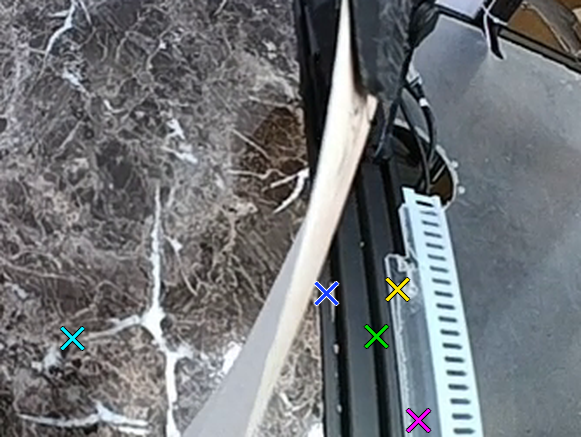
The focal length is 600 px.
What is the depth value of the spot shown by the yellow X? Maybe 43.8 cm.
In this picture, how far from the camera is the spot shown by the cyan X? 32.3 cm from the camera.
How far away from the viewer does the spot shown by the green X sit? Roughly 41.2 cm.
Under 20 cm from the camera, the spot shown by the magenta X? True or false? False
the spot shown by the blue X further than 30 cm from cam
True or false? True
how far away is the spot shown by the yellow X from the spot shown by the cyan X Roughly 23.4 cm in a straight line.
